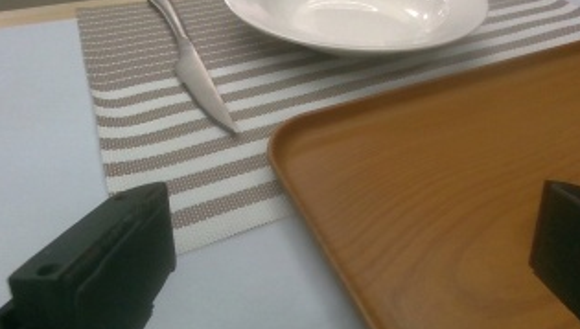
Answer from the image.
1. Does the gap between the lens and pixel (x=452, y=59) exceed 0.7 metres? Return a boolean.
false
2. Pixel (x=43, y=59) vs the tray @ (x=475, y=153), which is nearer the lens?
the tray @ (x=475, y=153)
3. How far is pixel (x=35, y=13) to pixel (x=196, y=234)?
0.363 metres
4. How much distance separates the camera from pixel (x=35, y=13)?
0.420 metres
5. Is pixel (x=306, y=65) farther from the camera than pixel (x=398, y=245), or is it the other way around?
pixel (x=306, y=65)
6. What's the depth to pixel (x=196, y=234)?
0.191 metres
